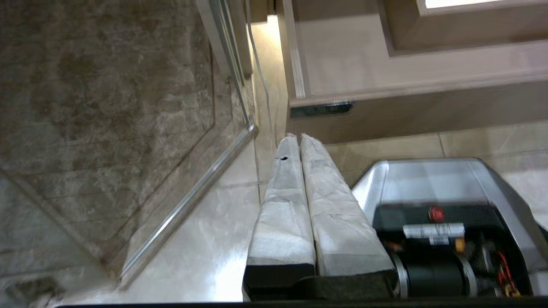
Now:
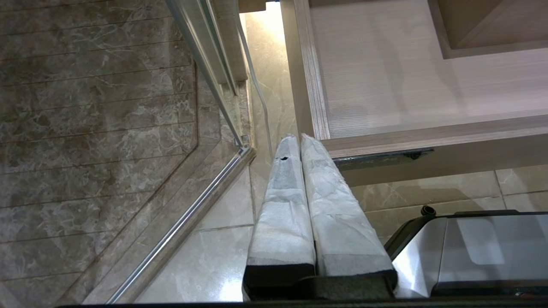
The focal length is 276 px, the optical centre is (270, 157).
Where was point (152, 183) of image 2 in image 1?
[180, 152]
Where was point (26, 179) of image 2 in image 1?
[83, 149]
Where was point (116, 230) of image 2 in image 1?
[153, 186]
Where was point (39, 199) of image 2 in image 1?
[94, 165]
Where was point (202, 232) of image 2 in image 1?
[219, 188]
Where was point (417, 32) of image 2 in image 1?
[372, 38]
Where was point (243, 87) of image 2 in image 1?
[249, 79]
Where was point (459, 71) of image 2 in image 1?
[399, 65]
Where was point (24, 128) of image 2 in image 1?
[79, 111]
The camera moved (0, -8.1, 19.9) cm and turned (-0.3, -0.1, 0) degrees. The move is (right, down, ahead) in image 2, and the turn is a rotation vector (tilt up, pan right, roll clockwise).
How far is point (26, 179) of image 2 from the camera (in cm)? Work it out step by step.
Match in image 1: (83, 149)
Lens distortion: small
Corrected for the turn = (83, 149) rotated by (0.3, 0.1, 0) degrees = (84, 148)
Disparity in x = 84 - 26 = 58 px
Pixels from centre = 84 - 270 = -186 px
Depth = (focal length × move right - pixels from centre × move ahead) / disparity = (276 × 0 - (-186) × 19.9) / 58 = (0 - (-3701.4)) / 58 = 3701.4 / 58 = 63.8 cm
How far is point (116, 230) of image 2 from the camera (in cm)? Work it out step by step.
Match in image 1: (153, 186)
Lens distortion: small
Corrected for the turn = (153, 186) rotated by (0.3, 0.1, 0) degrees = (154, 185)
Disparity in y = 185 - 230 = -45 px
Pixels from centre = 185 - 157 = 28 px
Depth = (focal length × move down - pixels from centre × move ahead) / disparity = (276 × (-8.1) - 28 × 19.9) / (-45) = (-2235.6 - 557.2) / (-45) = -2792.8 / (-45) = 62.1 cm
